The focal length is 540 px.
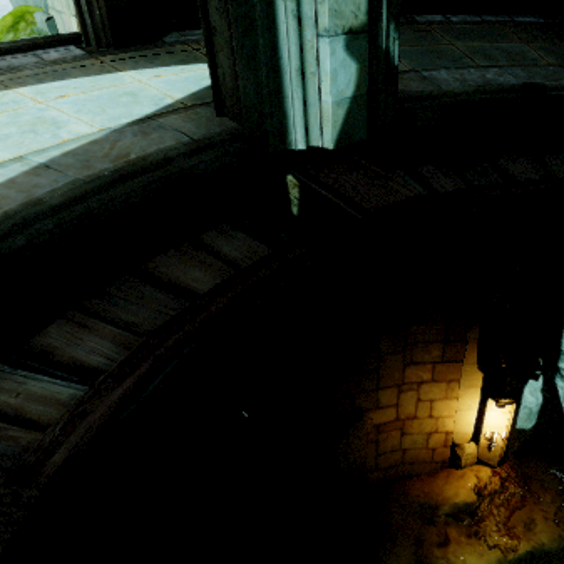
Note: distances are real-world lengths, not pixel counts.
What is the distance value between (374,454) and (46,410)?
965 cm

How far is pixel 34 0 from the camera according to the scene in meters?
8.25

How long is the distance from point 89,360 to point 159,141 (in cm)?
165

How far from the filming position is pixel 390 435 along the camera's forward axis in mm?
11056

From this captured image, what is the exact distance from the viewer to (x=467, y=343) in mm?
9454

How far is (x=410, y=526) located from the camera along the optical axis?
37.9 feet

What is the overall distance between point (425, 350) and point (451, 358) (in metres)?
0.55

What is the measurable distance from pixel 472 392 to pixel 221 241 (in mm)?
8047

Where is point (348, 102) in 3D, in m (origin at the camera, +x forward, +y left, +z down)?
(3.61, -0.48, -1.23)

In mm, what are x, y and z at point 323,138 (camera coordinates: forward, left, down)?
(3728, -320, -1016)

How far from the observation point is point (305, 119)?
12.1ft

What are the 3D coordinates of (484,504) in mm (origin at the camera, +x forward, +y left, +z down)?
(11150, -4419, 4791)

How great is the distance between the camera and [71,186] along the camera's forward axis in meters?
3.37

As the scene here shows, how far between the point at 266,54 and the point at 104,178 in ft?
4.06

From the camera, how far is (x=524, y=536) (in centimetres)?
1094

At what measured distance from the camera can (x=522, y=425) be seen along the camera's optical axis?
38.7 ft

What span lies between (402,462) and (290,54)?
1026cm

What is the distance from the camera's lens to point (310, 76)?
3.52 m
